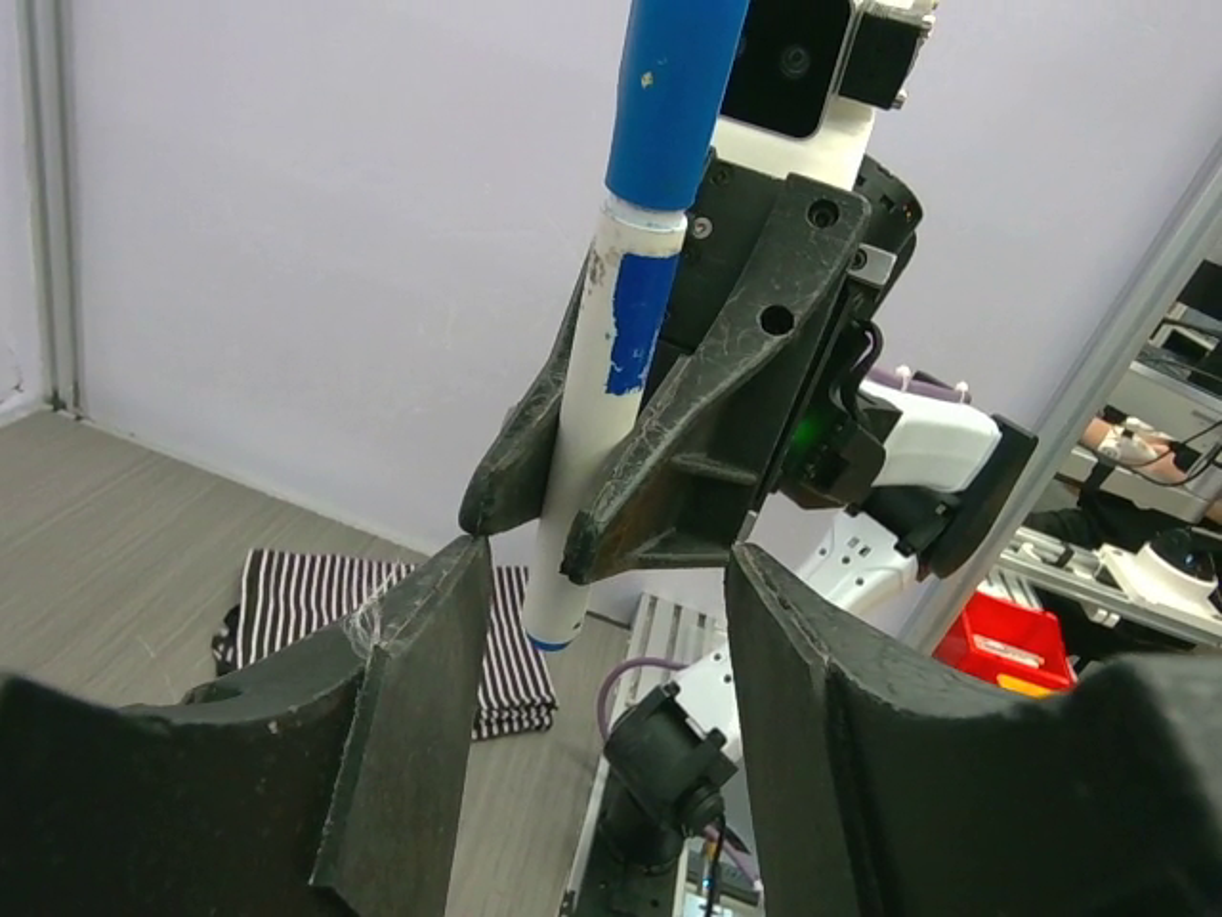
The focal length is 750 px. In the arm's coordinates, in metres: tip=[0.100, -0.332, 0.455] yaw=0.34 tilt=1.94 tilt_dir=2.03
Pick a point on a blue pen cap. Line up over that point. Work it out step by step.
Blue pen cap: pixel (680, 42)
Spot straight below the gripper: (600, 547)
Error right in the image ≈ -0.015 m (as if seen from straight overhead; perspective puts the point's pixel right of the landing spot)
Error up in the image ≈ -0.010 m (as if seen from straight overhead; perspective puts the point's pixel above the landing spot)
Image right, in the arm's axes = (cos(yaw), sin(yaw)) = (cos(0.34), sin(0.34)) = (0.943, 0.333)
Image up, in the arm's axes = (-sin(yaw), cos(yaw)) = (-0.333, 0.943)
Move = error right × image right + error up × image up = -0.015 × (0.943, 0.333) + (-0.010) × (-0.333, 0.943) = (-0.011, -0.014) m
New position = tip + move = (0.100, -0.332) + (-0.011, -0.014) = (0.089, -0.346) m
Distance to move = √((-0.011)² + (-0.014)²) = 0.018 m
Lined up before moving (within 0.02 m)? 0.018 < 0.02, so yes
